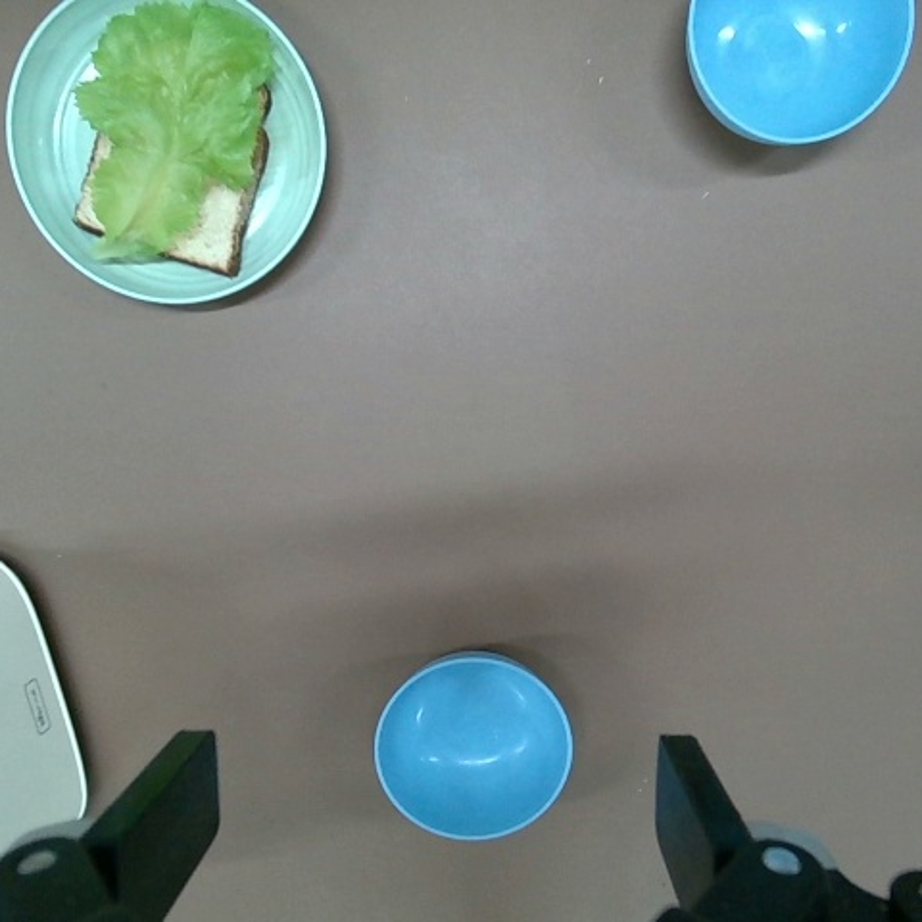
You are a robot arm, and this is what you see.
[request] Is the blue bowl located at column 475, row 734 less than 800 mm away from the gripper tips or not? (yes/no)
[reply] Yes
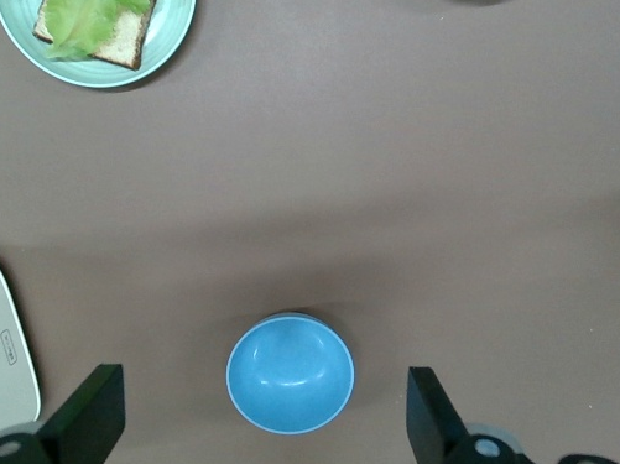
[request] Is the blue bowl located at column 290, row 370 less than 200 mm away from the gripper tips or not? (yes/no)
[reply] No
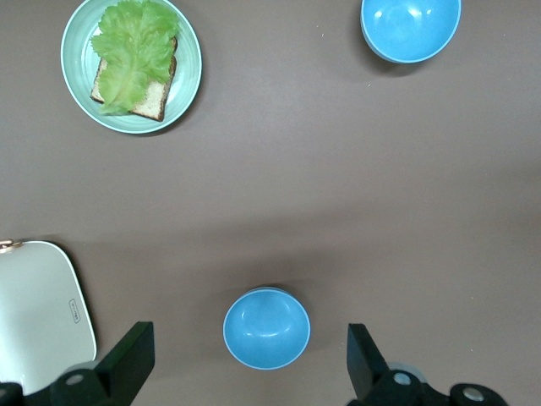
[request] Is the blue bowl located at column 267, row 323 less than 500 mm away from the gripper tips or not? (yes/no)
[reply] Yes
